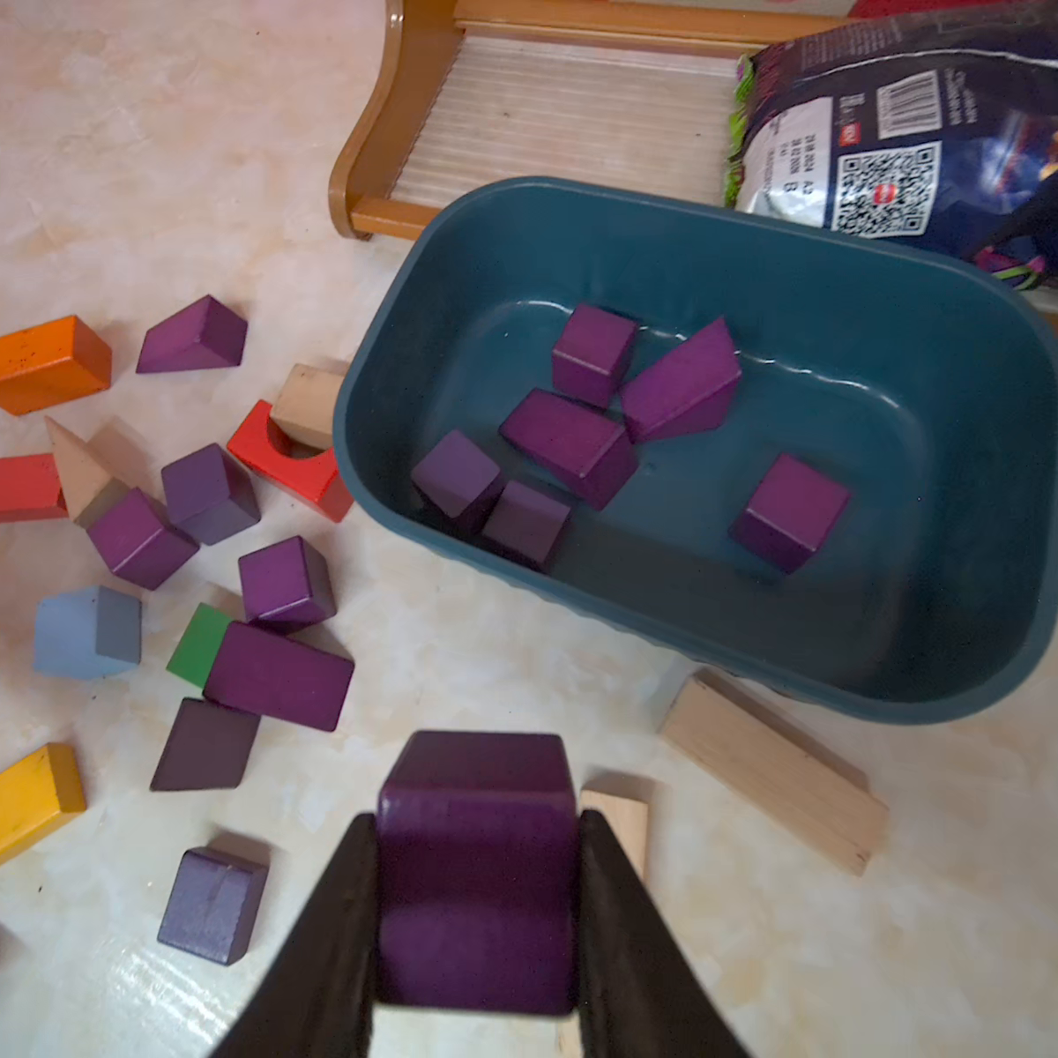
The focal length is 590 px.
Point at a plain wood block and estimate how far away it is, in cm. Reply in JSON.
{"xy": [828, 809], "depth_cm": 20.7}
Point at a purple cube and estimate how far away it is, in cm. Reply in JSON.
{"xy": [475, 799], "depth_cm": 8.2}
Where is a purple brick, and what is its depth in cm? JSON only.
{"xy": [575, 443], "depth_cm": 26.2}
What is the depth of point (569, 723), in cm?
24.2
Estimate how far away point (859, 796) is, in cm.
20.7
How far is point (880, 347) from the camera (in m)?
0.253
